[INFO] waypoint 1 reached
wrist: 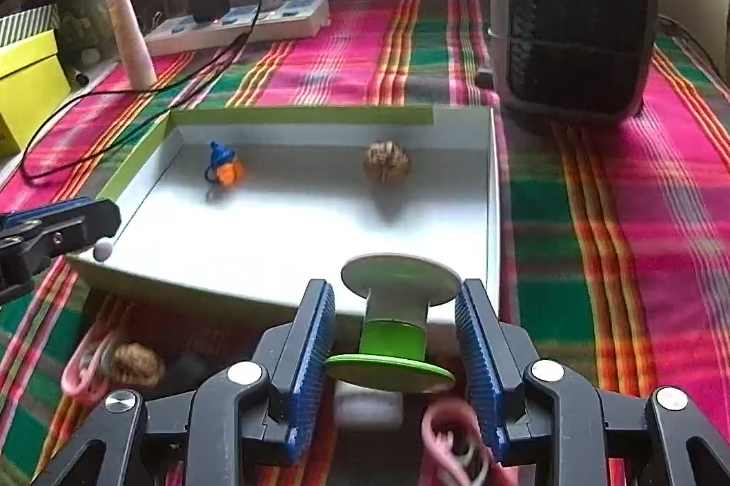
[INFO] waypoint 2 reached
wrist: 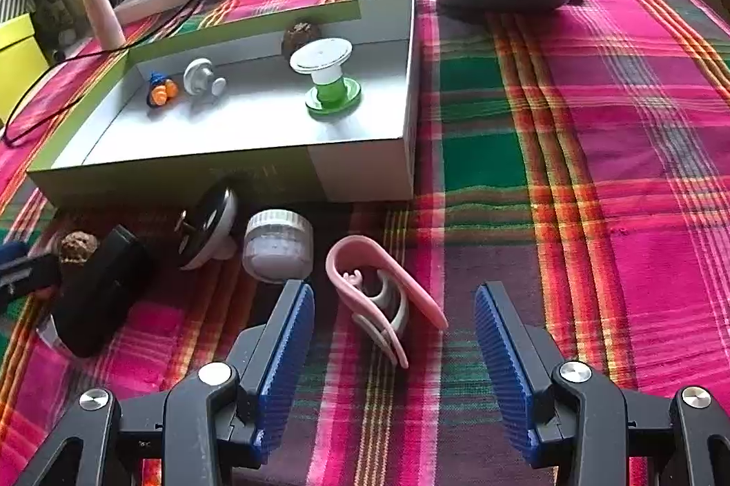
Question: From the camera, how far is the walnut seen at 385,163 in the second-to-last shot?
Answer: around 24.7 cm

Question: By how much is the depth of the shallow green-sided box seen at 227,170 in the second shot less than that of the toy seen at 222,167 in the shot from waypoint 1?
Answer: 9.2 cm

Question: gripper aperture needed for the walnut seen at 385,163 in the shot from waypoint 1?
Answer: around 2.8 cm

